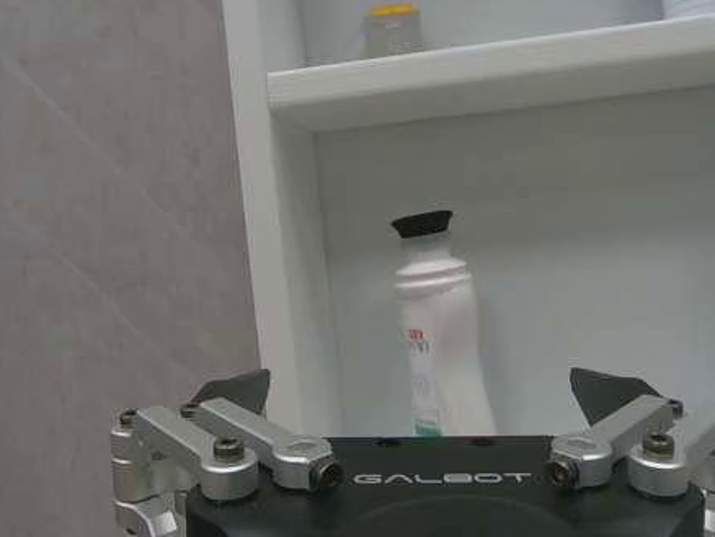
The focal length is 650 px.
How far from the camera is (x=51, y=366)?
17.05 inches

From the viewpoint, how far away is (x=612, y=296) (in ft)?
1.26

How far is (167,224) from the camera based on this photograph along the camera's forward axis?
1.350 feet

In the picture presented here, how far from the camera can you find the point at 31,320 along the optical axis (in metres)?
0.43

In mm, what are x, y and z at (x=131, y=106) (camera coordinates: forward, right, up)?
(411, -144, 103)

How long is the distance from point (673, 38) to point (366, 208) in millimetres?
197

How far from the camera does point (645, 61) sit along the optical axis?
11.59 inches

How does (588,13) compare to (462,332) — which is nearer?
(462,332)

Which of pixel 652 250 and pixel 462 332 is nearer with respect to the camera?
pixel 462 332

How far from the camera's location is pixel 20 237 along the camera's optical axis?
43.0cm

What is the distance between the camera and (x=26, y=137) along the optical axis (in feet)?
1.38

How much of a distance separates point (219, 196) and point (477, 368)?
0.19 m

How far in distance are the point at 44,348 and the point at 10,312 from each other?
1.33 inches

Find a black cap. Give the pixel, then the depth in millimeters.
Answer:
(423, 224), 331 millimeters

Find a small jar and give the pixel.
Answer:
[392, 31]

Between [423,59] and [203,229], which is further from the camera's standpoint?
[203,229]

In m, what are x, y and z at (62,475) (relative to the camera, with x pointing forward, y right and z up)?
(0.437, -0.193, -0.136)

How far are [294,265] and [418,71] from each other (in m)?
0.12

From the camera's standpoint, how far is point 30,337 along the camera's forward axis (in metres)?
0.43
